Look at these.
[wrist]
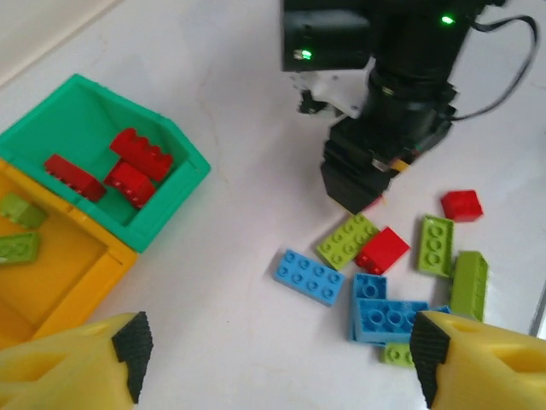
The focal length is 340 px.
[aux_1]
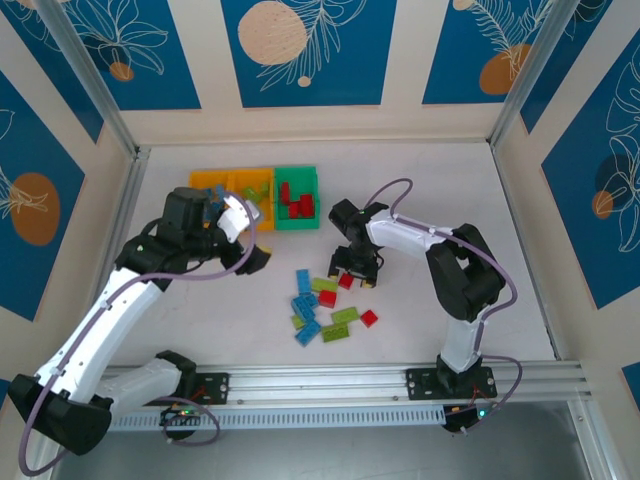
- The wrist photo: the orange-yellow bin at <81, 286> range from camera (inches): 12
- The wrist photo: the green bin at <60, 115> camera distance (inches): 14
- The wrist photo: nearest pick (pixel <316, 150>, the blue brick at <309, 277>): blue brick at <309, 277>
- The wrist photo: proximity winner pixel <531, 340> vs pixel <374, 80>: pixel <531, 340>
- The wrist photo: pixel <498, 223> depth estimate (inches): 15
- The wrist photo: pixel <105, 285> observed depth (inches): 12
